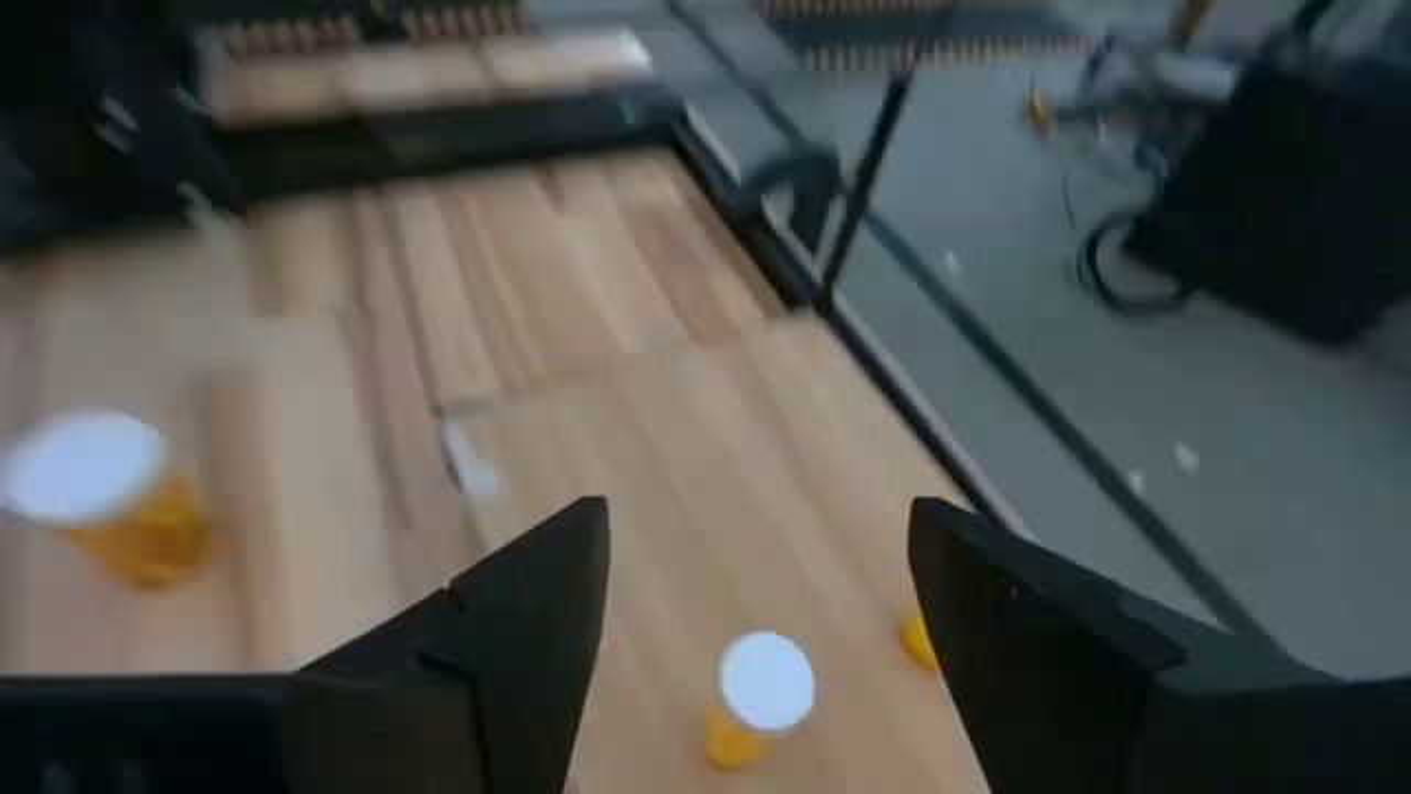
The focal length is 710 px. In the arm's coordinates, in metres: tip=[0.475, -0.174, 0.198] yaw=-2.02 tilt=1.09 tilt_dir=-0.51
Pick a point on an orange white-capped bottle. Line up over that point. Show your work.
Orange white-capped bottle: pixel (766, 689)
Spot straight below the gripper: below the picture
Error right in the picture ≈ 0.019 m
Error up in the picture ≈ 0.011 m
Picture right, in the arm's axes = (cos(yaw), sin(yaw)) = (cos(-2.02), sin(-2.02)) = (-0.434, -0.901)
Picture up, in the arm's axes = (-sin(yaw), cos(yaw)) = (0.901, -0.434)
Move = error right × picture right + error up × picture up = 0.019 × (-0.434, -0.901) + 0.011 × (0.901, -0.434) = (0.002, -0.022) m
New position = tip + move = (0.475, -0.174) + (0.002, -0.022) = (0.477, -0.196) m
Distance to move = √(0.002² + (-0.022)²) = 0.022 m
Lined up before moving (within 0.02 m)? 0.022 ≥ 0.02, so no
